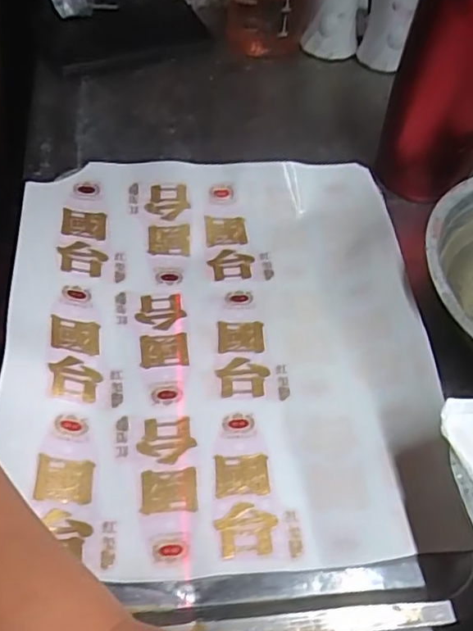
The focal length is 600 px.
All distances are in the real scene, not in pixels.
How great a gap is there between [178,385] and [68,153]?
23.9 centimetres

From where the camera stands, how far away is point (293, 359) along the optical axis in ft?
1.302

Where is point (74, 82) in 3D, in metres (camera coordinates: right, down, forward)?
(-0.151, -0.217, 0.583)

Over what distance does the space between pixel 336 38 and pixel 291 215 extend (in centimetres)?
26.3

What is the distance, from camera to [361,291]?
429mm

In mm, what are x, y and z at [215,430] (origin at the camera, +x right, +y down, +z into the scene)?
(-13, 70, 364)

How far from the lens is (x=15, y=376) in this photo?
34.8 centimetres

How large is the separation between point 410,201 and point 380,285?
12.0 centimetres

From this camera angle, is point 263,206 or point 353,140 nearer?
point 263,206

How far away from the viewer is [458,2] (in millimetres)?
415

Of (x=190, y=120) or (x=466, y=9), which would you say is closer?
(x=466, y=9)

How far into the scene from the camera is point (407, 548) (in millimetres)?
319

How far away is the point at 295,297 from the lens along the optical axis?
1.420ft

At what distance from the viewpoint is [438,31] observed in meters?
0.434

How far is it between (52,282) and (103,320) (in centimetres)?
4.2

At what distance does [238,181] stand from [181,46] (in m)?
0.207

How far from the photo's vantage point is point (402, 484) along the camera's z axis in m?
0.342

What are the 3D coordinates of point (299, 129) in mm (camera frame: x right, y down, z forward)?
(59, -172, 570)

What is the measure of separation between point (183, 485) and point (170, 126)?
1.089 feet

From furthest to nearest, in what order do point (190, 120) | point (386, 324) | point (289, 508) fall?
point (190, 120)
point (386, 324)
point (289, 508)

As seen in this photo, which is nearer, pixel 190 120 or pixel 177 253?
pixel 177 253

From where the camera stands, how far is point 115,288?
42.4 cm

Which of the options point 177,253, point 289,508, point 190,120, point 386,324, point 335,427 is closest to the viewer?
point 289,508
